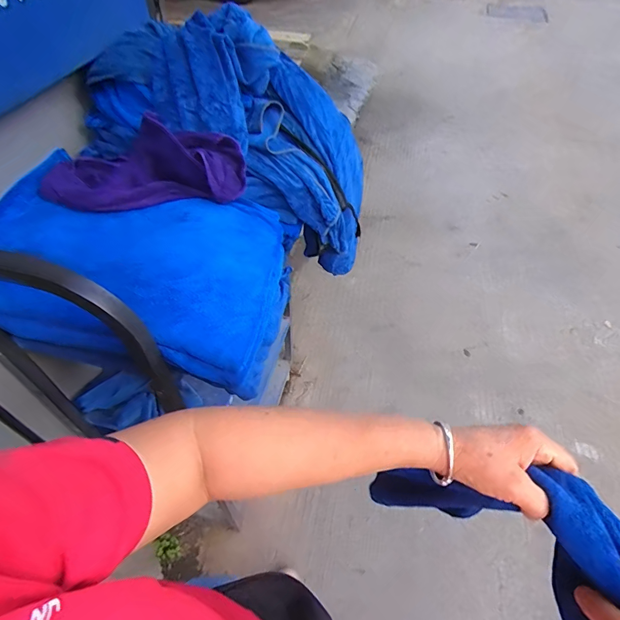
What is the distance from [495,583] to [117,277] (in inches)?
53.57

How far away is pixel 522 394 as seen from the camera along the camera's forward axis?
1608mm

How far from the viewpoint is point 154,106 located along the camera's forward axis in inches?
26.93

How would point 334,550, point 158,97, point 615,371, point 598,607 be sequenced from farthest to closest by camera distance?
point 615,371, point 334,550, point 158,97, point 598,607

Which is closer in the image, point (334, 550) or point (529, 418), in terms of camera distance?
point (334, 550)

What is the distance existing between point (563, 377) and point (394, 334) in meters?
0.705

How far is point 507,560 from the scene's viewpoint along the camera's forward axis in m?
1.224

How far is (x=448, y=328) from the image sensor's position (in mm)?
1800

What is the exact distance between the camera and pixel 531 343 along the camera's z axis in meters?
1.772

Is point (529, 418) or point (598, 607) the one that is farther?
point (529, 418)

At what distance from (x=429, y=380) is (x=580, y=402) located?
0.589 meters

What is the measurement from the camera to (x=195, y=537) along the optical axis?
1.221m

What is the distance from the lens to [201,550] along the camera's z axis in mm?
1212

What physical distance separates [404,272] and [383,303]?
30.5 cm

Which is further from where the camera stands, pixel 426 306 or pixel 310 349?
pixel 426 306

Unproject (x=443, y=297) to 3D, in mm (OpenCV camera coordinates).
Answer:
(649, -63, 1940)

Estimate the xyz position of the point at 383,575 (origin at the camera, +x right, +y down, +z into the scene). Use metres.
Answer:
(0.225, 0.810, 1.221)

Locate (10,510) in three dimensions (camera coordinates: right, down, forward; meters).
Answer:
(-0.154, 0.103, 0.205)

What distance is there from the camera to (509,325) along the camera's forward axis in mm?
1852

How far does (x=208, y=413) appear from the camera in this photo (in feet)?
1.164

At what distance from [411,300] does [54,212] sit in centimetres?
158.9

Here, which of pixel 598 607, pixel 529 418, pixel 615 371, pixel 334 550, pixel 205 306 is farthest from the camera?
pixel 615 371

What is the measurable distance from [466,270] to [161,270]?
184.7 cm
